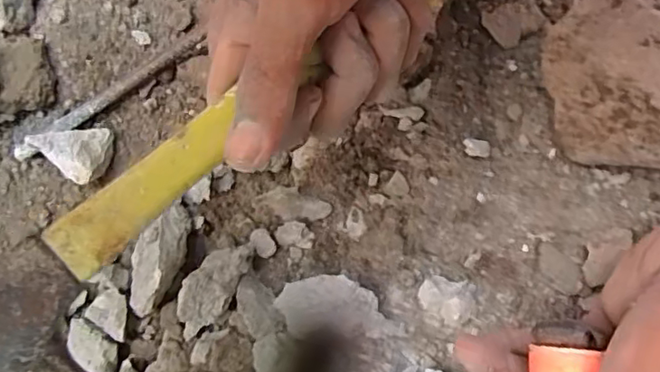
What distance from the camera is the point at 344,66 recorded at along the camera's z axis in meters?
0.230

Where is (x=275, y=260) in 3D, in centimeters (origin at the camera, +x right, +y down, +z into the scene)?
(-3.2, 4.2, 33.9)

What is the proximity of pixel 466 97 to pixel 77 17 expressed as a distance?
0.245m

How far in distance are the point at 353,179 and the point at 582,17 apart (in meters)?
0.157

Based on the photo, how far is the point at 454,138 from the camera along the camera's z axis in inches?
14.07

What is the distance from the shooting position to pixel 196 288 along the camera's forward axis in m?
0.309

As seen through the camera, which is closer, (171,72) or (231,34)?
(231,34)

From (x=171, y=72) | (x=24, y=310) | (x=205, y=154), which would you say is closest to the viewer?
(x=24, y=310)

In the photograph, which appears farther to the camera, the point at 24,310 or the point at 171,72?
the point at 171,72

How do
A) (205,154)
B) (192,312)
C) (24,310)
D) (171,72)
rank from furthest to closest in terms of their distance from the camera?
(171,72) > (192,312) > (205,154) > (24,310)

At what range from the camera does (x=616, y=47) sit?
0.341 meters

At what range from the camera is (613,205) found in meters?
0.364

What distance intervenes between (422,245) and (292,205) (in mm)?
78

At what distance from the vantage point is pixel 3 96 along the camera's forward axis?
325mm

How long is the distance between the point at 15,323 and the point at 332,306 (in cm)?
16.8

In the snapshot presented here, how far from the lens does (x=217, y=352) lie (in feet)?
1.036

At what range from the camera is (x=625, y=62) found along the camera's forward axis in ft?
1.112

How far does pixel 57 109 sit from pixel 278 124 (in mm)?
204

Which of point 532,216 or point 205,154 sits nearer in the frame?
point 205,154

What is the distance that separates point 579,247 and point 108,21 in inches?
12.45

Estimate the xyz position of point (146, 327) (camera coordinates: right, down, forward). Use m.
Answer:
(-0.104, 0.079, 0.326)

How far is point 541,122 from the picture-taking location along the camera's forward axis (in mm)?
370

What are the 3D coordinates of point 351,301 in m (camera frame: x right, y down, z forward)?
(0.010, 0.061, 0.319)
